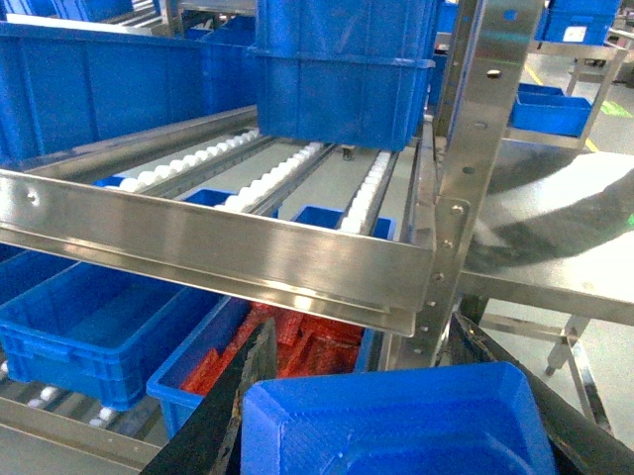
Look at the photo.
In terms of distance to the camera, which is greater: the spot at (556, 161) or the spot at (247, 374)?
spot at (556, 161)
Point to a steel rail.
(219, 248)
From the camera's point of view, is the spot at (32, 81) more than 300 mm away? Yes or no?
Yes
